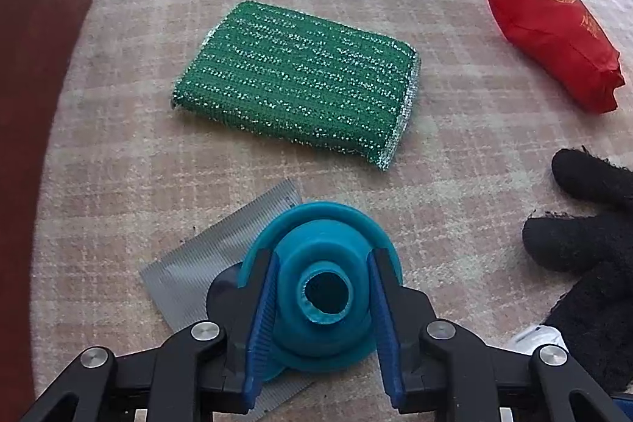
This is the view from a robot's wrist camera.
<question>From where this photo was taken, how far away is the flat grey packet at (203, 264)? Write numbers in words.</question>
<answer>one hundred forty-three millimetres</answer>
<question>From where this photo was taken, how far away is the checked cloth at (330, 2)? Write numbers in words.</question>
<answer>two hundred forty millimetres</answer>
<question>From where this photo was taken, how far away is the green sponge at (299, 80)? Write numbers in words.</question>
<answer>one hundred seventy-seven millimetres</answer>
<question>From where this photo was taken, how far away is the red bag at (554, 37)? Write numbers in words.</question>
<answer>two hundred eight millimetres</answer>
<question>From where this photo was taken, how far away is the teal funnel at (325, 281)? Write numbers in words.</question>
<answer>one hundred seventeen millimetres</answer>
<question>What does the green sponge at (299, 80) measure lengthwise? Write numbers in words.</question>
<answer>one hundred thirteen millimetres</answer>
